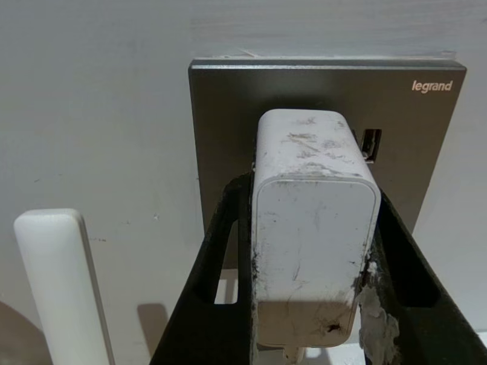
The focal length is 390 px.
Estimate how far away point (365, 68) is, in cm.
11.8
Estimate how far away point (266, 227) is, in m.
0.09
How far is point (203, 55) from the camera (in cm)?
12.3
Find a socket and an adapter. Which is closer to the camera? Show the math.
Socket: pixel (327, 89), depth ≈ 12.1 cm
Adapter: pixel (311, 222), depth ≈ 9.3 cm
Depths: 9.3 < 12.1
Answer: adapter
